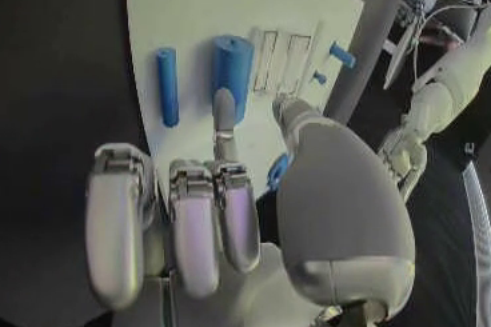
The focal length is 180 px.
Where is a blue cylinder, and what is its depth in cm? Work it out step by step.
Location: (166, 56)
Endpoints: (165, 48), (170, 125)
Size in the image = sqrt((170 - 165)^2 + (125 - 48)^2) = 77 px
True size ≈ 4.9 cm
Distance from the camera = focal length * true size / size in the image = 180 * 4.9 / 77 = 11.5 cm
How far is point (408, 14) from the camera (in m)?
1.04
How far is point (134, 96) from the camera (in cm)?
11.6
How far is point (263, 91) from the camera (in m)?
0.21
